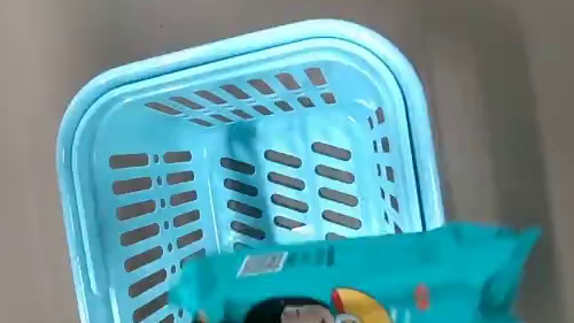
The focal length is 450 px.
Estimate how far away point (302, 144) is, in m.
0.421
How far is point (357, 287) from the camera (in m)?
0.121
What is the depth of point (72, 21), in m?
0.507
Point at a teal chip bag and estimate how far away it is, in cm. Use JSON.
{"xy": [353, 300], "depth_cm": 12.0}
